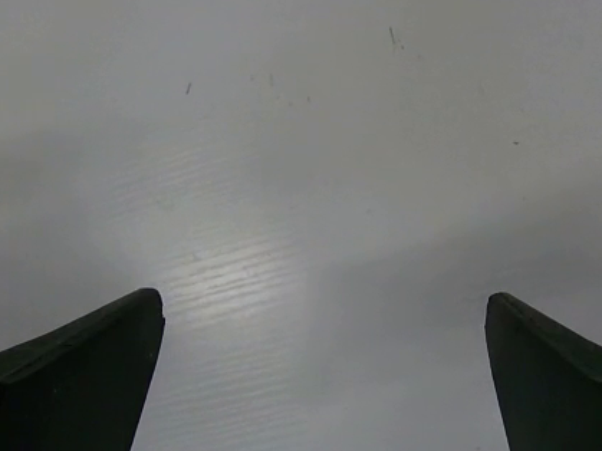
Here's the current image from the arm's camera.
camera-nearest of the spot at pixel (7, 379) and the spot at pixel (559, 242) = the spot at pixel (7, 379)
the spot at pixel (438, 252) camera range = 30 centimeters
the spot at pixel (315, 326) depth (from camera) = 30 centimeters
